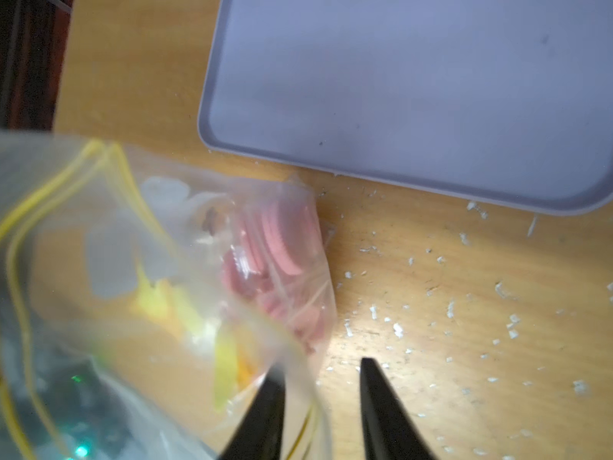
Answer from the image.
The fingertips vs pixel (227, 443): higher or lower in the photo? higher
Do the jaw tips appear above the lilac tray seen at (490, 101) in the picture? no
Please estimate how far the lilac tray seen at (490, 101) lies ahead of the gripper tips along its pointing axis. 157mm
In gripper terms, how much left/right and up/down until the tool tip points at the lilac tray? 132mm right, then 81mm up
